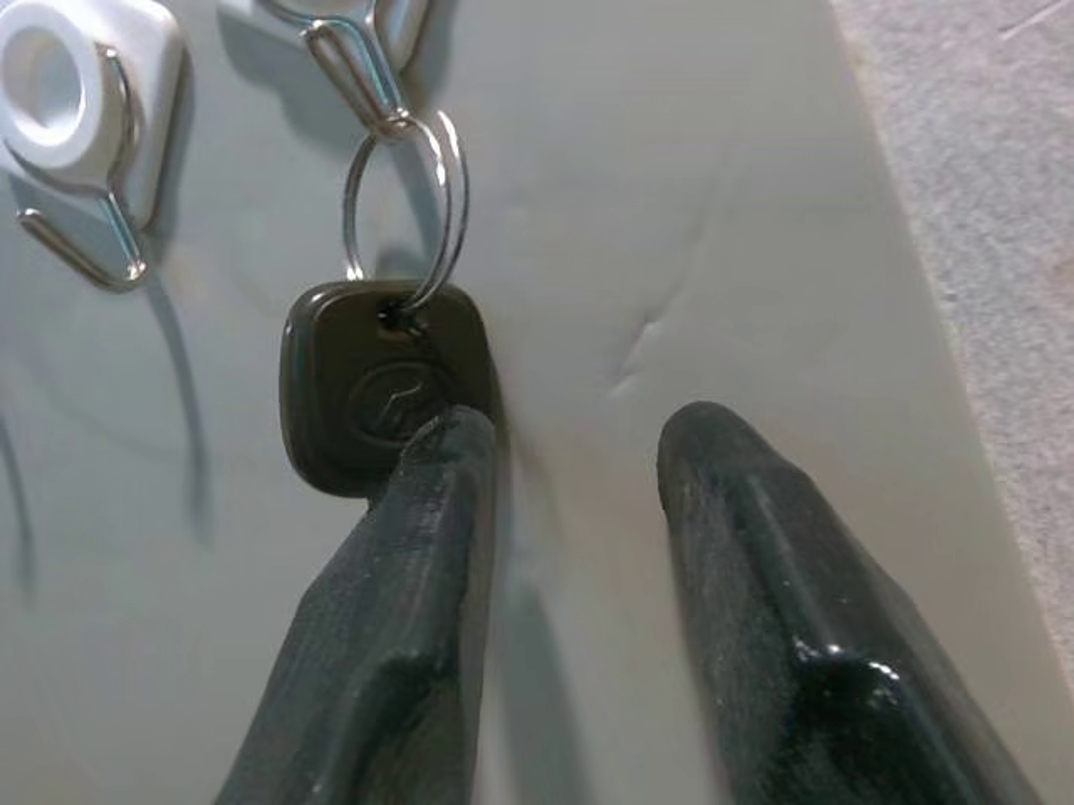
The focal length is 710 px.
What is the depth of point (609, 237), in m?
0.114
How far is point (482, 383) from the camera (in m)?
0.120
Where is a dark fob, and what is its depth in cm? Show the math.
Position in the image: (366, 369)
Opposite edges: (281, 389), (492, 389)
Apparent span = 492 - 281 = 211 px
Physical span ≈ 3.4 cm
Depth = focal length × physical span / apparent span = 710 × 3.4 / 211 = 11.4 cm
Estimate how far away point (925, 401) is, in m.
0.108
